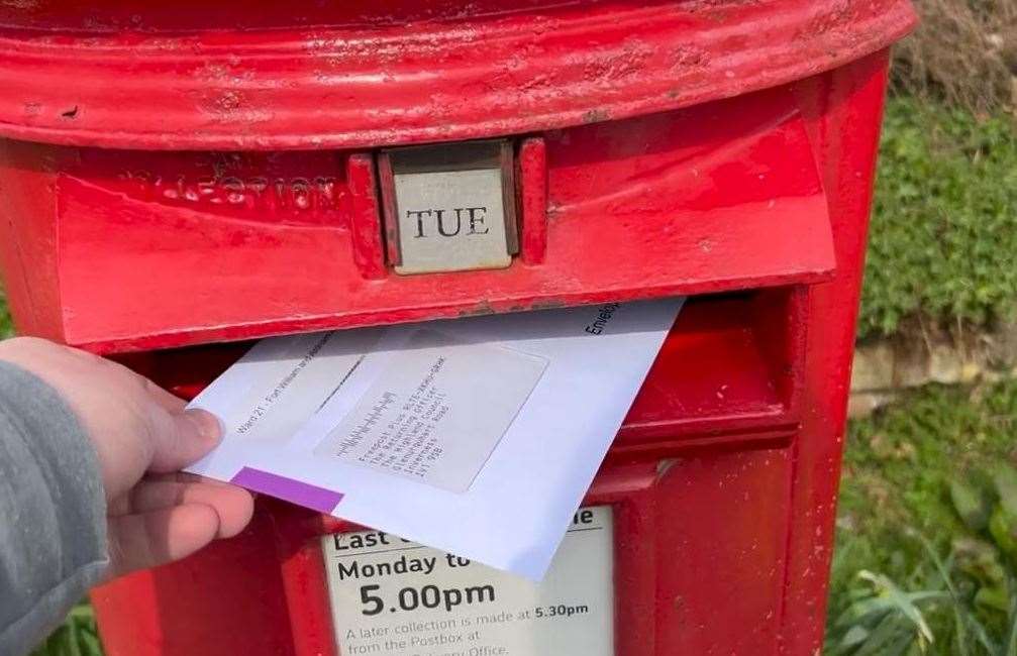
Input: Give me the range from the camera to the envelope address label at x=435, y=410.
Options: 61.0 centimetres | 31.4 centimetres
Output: 61.0 centimetres
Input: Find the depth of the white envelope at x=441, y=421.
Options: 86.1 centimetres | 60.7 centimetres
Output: 60.7 centimetres
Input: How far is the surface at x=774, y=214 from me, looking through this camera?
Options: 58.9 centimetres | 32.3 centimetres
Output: 58.9 centimetres
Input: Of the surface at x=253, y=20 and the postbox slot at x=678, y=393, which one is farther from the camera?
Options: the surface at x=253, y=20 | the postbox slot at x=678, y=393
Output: the postbox slot at x=678, y=393
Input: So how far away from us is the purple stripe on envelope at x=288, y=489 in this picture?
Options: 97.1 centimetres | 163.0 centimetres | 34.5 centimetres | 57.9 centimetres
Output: 57.9 centimetres
